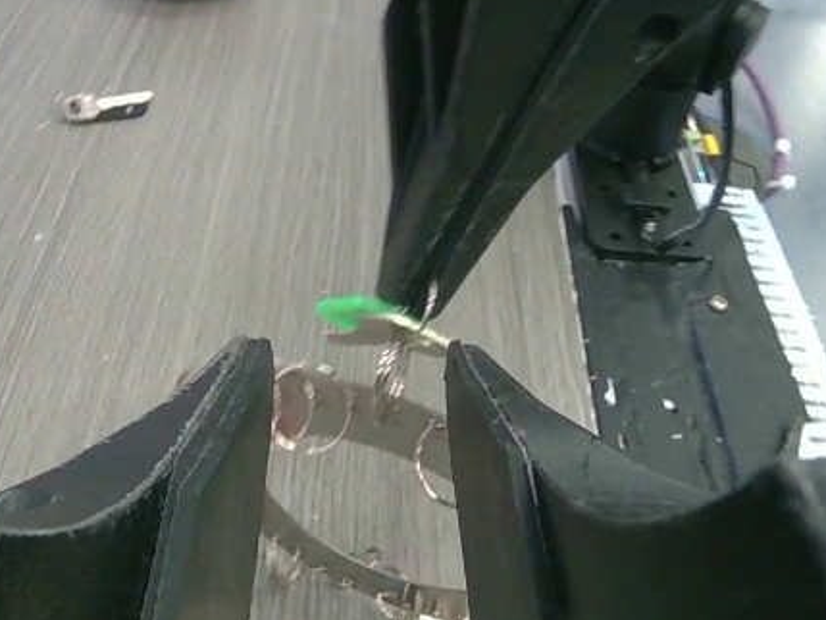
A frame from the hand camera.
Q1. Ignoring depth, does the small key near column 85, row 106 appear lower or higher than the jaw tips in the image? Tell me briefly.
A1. The small key near column 85, row 106 is higher in the image.

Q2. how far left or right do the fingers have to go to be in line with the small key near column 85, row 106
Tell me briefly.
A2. Probably 6.8 inches to the left.

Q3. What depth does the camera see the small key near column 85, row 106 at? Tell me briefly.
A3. Roughly 18.4 inches from the viewpoint.

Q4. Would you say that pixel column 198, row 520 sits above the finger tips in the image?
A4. No.

